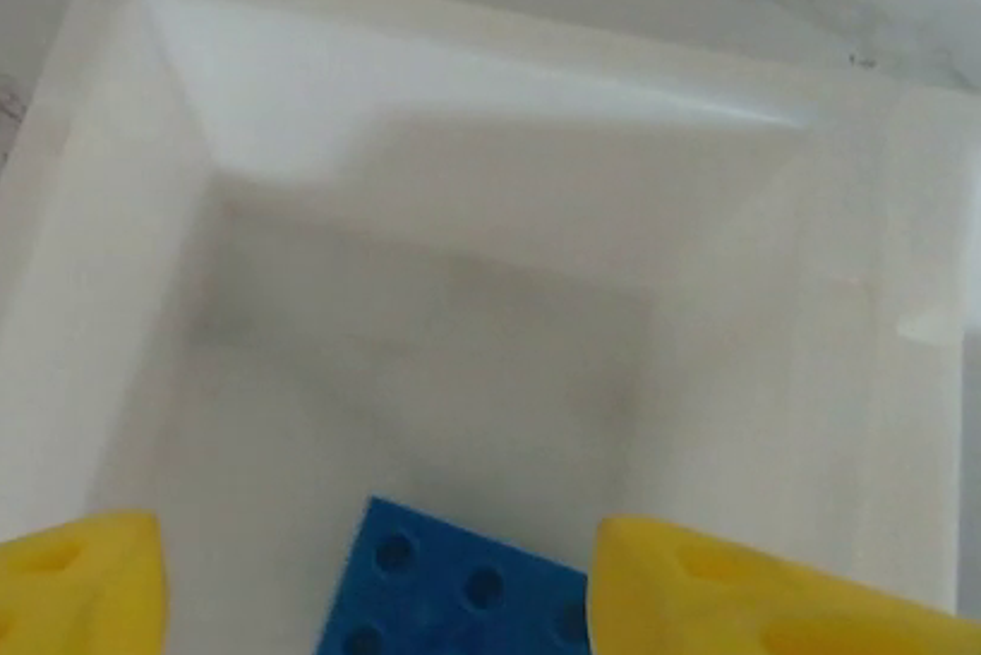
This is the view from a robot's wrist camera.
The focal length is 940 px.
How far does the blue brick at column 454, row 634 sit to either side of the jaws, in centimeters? For the fingers to line up with the blue brick at column 454, row 634, the hand should shift 1.3 centimeters right.
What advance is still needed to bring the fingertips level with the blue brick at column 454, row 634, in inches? Counting only the direction the gripper points, the blue brick at column 454, row 634 is ahead of the jaw tips by 1.6 inches.
